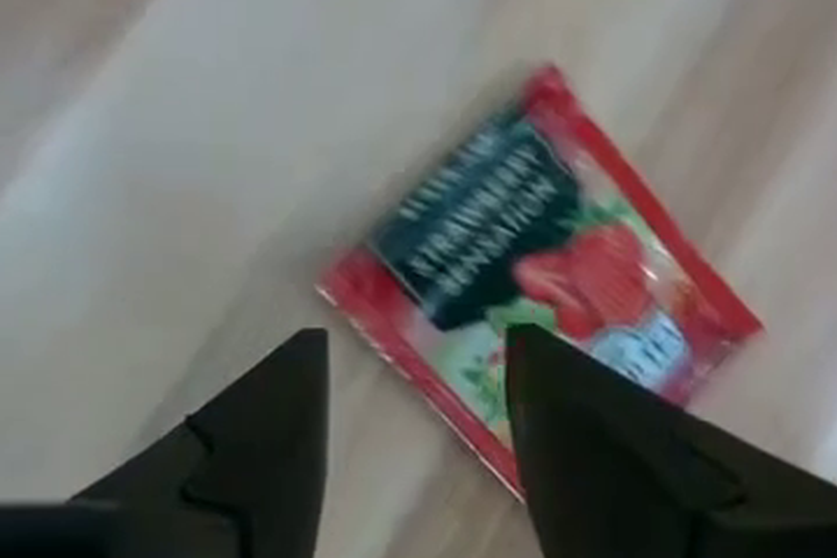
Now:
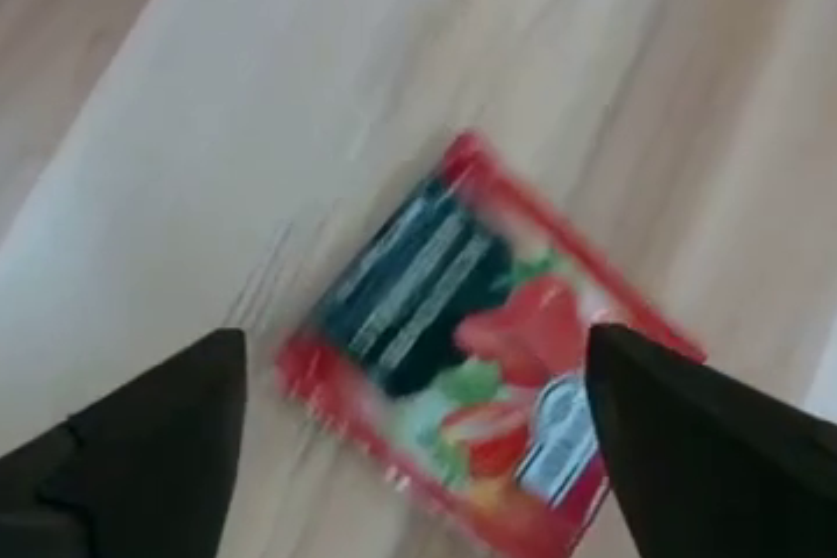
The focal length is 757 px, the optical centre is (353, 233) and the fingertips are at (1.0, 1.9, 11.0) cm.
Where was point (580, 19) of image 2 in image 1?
out of view
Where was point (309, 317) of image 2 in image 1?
[364, 240]
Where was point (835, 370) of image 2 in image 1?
out of view
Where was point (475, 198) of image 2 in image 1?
[546, 137]
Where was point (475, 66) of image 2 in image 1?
[566, 0]
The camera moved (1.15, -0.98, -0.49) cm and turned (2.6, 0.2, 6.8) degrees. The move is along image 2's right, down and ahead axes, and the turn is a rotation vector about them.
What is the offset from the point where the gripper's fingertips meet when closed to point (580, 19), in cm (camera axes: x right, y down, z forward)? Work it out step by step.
Match in image 1: out of view, so can't triangulate
Depth ~ 17.4 cm
Right of the camera = (x - centre x) * depth / focal length = (580 - 353) * 17.4 / 757 = 5.2 cm
Down from the camera = (y - centre y) * depth / focal length = (19 - 233) * 17.4 / 757 = -4.9 cm
Offset = (right, down, depth) - fingertips = (5.2, -4.9, 17.4) - (1.0, 1.9, 11.0) = (4.2, -6.8, 6.4) cm
If I closed now, would that point be between the fingertips? no
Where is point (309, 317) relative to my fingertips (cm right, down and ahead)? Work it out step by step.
Match in image 1: (364, 240)
Lens distortion: small
Without the rotation = (364, 240) rotated by (-2.6, -0.2, -6.8) degrees = (364, 273)
Parallax in x = 364 - 309 = 55 px
Pixels from centre = 364 - 353 = 11 px
Depth = (focal length * move right - pixels from centre * move ahead) / parallax = (757 * 1.15 - 11 * (-0.49)) / 55 = (870.55 - (-5.39)) / 55 = 875.94 / 55 = 15.9 cm
Right of the camera = (x - centre x) * depth / focal length = (309 - 353) * 15.9 / 757 = -0.9 cm
Down from the camera = (y - centre y) * depth / focal length = (317 - 233) * 15.9 / 757 = 1.8 cm
Offset = (right, down, depth) - fingertips = (-0.9, 1.8, 15.9) - (1.0, 1.9, 11.0) = (-1.9, -0.1, 4.9) cm
If I closed now, would that point be between the fingertips? no
